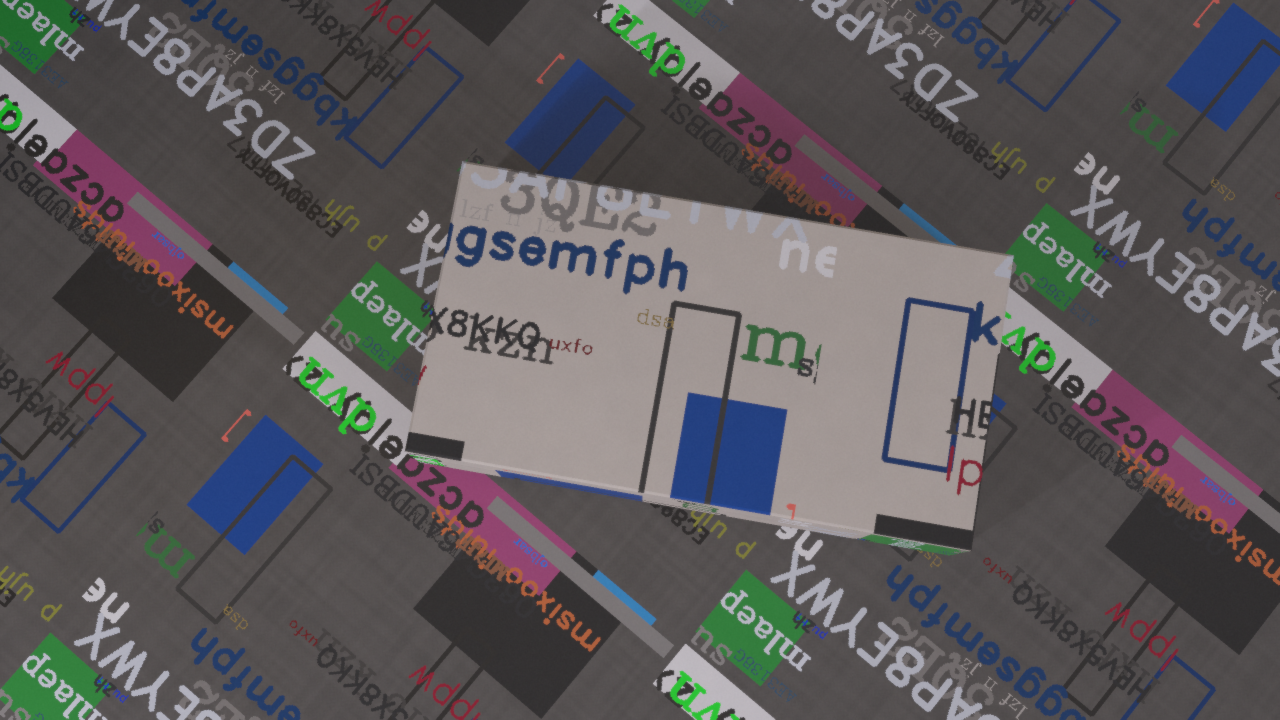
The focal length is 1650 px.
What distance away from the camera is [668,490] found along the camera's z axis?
19.42 inches

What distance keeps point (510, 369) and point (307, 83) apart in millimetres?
131

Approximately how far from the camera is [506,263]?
50.4 centimetres

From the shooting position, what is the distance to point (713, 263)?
504 millimetres

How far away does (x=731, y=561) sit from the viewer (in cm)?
52.7

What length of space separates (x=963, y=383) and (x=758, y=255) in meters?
0.073

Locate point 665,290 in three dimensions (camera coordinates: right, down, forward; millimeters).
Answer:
(8, -21, 503)

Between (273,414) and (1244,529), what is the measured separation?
0.315 meters

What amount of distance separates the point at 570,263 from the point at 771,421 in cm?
7.8

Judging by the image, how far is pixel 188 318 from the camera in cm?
53.9

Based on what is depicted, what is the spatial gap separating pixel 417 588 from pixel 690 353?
0.384 feet

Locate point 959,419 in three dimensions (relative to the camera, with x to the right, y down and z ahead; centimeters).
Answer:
(9.6, 1.8, 49.7)

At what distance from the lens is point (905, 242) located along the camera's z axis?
50.5 cm

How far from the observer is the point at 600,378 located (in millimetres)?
498

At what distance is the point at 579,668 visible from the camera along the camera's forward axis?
0.521m

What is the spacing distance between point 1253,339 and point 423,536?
0.277 meters

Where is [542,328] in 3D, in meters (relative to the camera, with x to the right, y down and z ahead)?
(-0.030, -0.010, 0.501)

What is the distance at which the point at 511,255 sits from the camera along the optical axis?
0.504 metres
